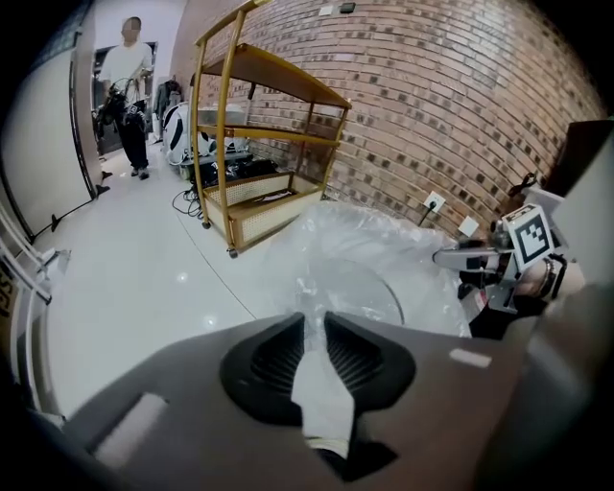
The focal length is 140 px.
- How far is pixel (235, 175) from where the picture was taken (inches)? No need to be exact. Reply in plain English.
- In camera coordinates, pixel (235, 175) has a depth of 37 in.
- Verify: pixel (343, 148) has smaller depth from the camera than pixel (342, 186).
- Yep.
- Pixel (250, 231) to pixel (235, 175), how far (inches)? No need to be exact. Reply in plain English.
- The distance from pixel (250, 231) to pixel (235, 175) is 26 in.
- What's the z-distance of pixel (250, 231) from the camera (inches)? No need to be exact. Reply in plain English.
- Measured from the camera, pixel (250, 231) is 22 in away.
